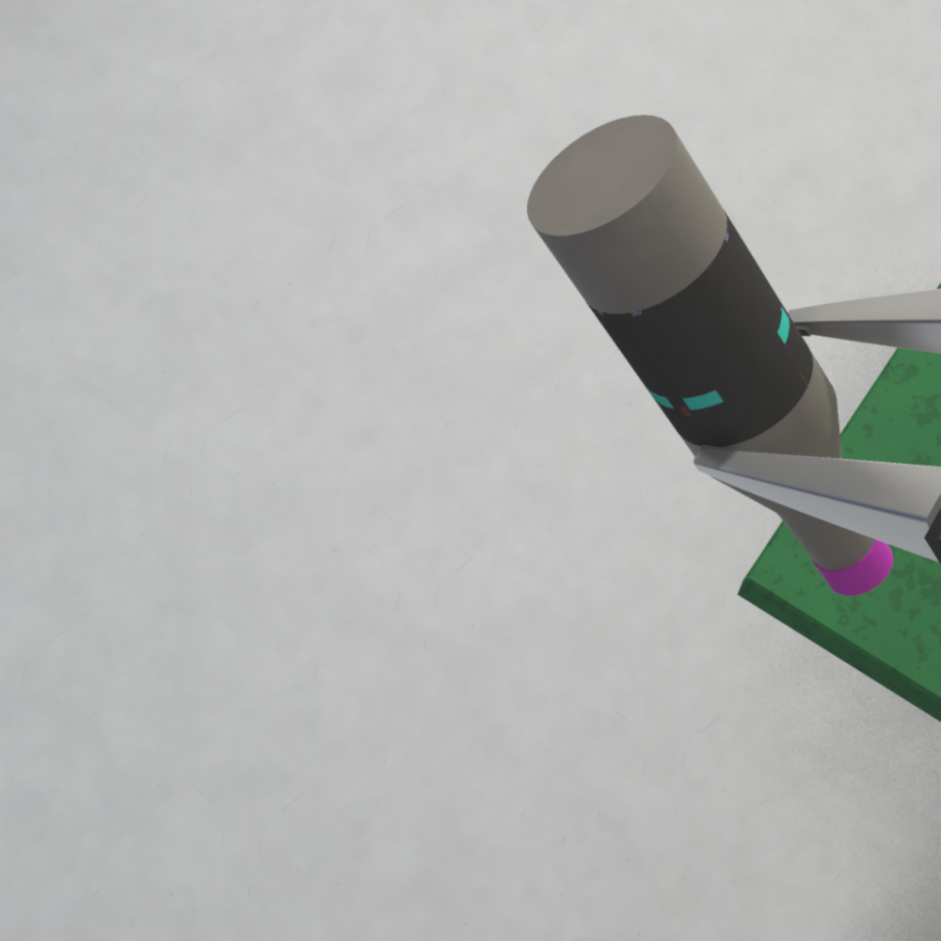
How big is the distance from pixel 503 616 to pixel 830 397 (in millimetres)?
1207

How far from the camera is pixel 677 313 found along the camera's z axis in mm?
684

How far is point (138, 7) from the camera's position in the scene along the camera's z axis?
2.205 meters

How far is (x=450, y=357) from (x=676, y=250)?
137.3 cm

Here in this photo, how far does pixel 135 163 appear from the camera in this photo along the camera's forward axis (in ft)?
6.983

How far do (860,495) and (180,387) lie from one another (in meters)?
1.439

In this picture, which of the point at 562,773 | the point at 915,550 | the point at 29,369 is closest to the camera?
the point at 915,550

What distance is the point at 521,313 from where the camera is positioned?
2058 millimetres

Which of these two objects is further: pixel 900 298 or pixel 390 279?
pixel 390 279

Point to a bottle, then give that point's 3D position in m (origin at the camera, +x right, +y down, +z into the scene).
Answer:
(695, 315), at (0.080, -0.055, 0.686)

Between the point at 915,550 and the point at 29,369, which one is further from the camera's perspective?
the point at 29,369

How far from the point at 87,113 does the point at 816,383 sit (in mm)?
1571

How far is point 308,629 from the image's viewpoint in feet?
6.321

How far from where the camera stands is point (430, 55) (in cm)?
218.0

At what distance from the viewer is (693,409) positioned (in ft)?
2.355

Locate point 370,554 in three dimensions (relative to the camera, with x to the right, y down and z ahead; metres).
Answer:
(-0.102, 0.086, 1.956)

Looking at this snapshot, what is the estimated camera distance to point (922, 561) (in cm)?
105.6

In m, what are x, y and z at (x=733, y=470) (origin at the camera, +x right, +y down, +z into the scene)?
(0.097, 0.000, 0.711)
